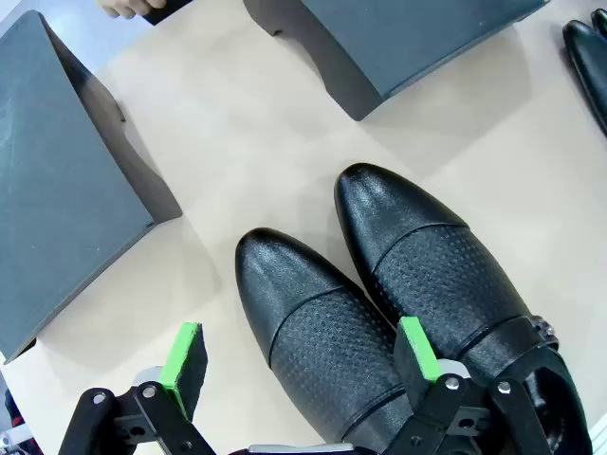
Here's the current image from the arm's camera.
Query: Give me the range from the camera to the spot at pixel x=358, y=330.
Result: around 0.189 m
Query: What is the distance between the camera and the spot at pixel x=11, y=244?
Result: around 0.200 m
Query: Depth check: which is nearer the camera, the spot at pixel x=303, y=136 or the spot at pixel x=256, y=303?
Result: the spot at pixel x=256, y=303
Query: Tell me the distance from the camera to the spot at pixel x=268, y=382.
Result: around 0.246 m
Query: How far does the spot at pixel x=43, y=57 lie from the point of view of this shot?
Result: around 0.190 m
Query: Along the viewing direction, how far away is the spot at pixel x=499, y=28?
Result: around 0.202 m
